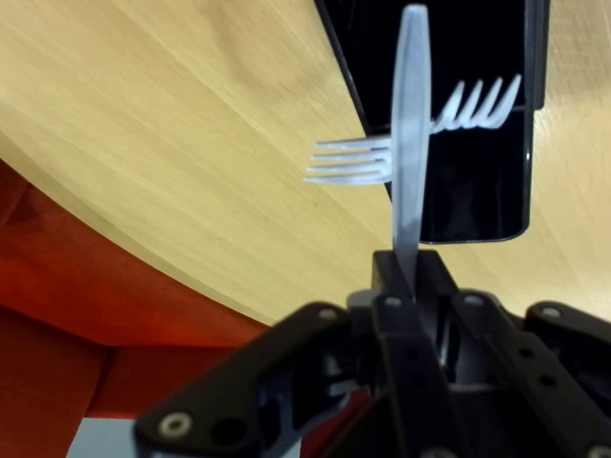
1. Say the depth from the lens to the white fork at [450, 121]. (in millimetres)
Approx. 167 mm
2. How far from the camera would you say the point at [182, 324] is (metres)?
Approx. 1.155 m
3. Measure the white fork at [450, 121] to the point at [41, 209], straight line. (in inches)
Approx. 28.8 in
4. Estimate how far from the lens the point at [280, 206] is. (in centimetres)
Approx. 44.4 cm
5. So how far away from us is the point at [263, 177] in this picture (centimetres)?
Approx. 40.7 cm
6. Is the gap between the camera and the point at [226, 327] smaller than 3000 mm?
Yes
